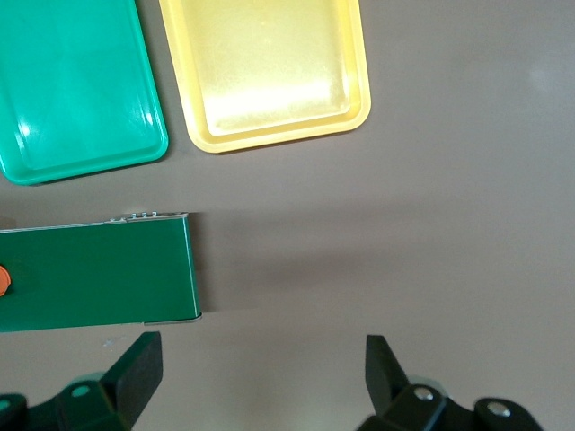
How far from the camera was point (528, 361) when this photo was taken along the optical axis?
0.594 meters

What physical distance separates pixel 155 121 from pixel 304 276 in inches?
12.86

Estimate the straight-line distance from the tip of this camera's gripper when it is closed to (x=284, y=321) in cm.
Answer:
42.9

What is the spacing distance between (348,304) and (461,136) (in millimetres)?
317

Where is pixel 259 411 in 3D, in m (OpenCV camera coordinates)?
(-0.054, 0.346, 0.612)

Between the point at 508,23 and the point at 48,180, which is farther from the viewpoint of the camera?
the point at 48,180

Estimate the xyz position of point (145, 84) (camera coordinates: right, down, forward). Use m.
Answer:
(-0.209, -0.192, 0.502)

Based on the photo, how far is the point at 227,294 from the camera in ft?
1.865

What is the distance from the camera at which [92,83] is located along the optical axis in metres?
0.505

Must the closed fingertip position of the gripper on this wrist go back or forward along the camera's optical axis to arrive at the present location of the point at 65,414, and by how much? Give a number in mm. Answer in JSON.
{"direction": "back", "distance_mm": 68}

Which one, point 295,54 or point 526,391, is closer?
point 295,54

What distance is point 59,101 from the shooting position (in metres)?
0.510

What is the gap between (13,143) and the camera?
1.693ft

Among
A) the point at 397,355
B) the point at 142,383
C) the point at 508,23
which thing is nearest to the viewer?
the point at 142,383

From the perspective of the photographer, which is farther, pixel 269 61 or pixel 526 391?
pixel 526 391

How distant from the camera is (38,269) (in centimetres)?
48.7

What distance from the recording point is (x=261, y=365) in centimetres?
59.4

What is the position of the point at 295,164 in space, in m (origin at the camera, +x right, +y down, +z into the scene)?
(0.008, -0.079, 0.528)

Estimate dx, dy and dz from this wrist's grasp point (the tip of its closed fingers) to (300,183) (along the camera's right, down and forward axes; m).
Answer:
(0.027, -0.111, 0.370)

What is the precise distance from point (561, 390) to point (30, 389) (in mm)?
927

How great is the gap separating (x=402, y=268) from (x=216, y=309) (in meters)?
0.311

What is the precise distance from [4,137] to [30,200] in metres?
0.097

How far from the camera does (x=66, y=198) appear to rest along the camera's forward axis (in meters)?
0.537

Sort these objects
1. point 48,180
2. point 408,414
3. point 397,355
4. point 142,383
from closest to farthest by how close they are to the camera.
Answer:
point 408,414 < point 142,383 < point 48,180 < point 397,355

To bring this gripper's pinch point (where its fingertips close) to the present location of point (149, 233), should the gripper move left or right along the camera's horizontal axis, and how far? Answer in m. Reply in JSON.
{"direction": "left", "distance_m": 0.183}

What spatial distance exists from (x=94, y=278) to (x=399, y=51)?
54.4 cm

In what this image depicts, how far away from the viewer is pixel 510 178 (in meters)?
0.534
